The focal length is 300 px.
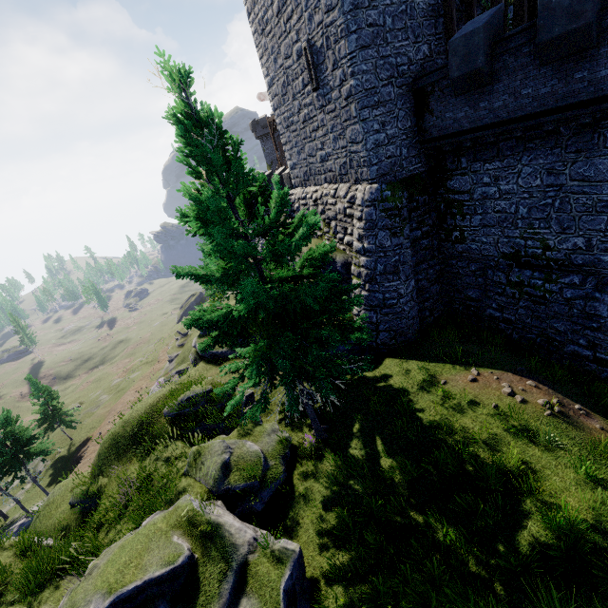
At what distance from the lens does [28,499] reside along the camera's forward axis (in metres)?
33.1

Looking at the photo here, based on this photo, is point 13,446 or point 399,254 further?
point 13,446

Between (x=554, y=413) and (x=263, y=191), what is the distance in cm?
1143

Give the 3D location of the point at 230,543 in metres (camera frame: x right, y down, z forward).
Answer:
(-1.98, 6.46, 8.19)

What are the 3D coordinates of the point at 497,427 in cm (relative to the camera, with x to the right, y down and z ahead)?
(622, 399, 977)

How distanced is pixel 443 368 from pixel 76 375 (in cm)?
9187

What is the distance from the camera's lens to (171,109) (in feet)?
22.3

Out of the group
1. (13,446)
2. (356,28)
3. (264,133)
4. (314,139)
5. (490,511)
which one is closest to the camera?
(490,511)

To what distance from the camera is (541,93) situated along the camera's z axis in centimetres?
1019

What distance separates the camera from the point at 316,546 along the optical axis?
9000 millimetres

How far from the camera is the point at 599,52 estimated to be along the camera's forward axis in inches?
344

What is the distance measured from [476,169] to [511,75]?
11.6ft

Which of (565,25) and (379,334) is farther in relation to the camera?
(379,334)

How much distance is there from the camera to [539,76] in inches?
395

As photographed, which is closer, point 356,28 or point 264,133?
point 356,28

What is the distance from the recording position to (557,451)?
8594 mm

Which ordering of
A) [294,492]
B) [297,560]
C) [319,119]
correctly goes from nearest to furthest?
[297,560]
[294,492]
[319,119]

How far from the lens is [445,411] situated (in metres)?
11.0

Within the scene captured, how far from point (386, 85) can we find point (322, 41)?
352 centimetres

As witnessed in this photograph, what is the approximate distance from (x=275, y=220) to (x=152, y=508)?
10.5 meters

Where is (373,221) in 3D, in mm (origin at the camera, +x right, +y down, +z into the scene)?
(3302, -3886, 14375)

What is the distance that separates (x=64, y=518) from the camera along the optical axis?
44.8ft

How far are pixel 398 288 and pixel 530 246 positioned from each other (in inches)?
223
